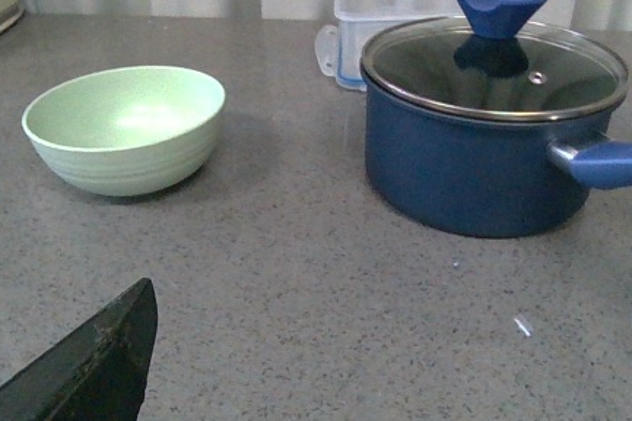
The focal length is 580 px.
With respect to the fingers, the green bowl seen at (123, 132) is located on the left.
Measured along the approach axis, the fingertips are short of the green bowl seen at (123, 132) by 33.4cm.
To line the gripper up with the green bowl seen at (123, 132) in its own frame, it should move 17.8cm to the left and 13.8cm down.
